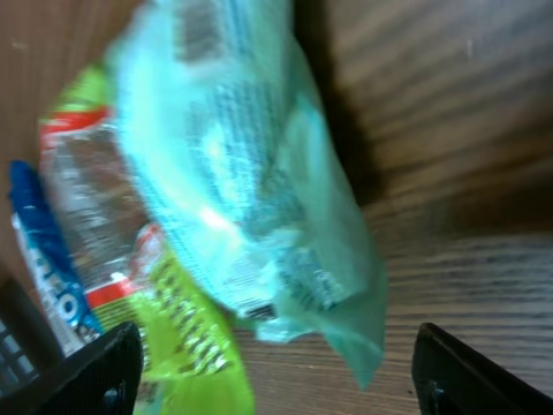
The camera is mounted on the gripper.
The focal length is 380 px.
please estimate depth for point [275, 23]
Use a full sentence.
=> The distance from the camera to point [275, 23] is 9.2 centimeters.
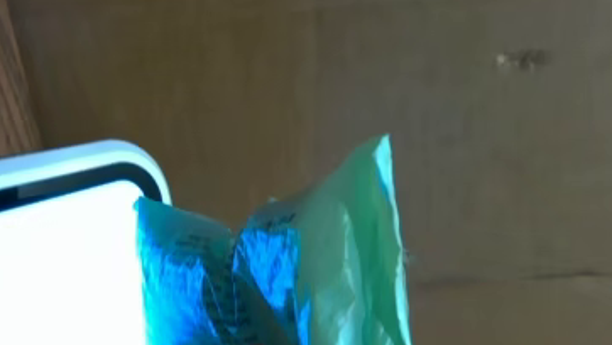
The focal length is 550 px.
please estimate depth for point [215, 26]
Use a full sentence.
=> The distance from the camera to point [215, 26] is 26.0 centimeters.
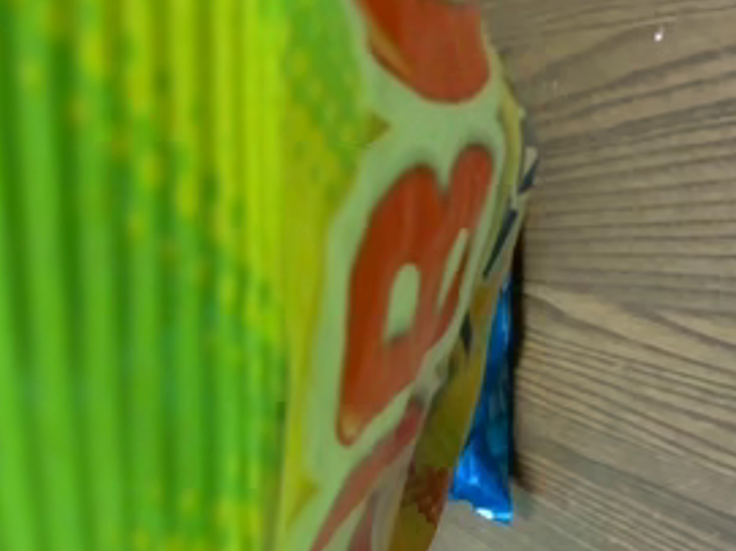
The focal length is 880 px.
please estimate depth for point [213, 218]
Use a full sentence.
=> The distance from the camera to point [213, 218] is 5.3 centimeters.
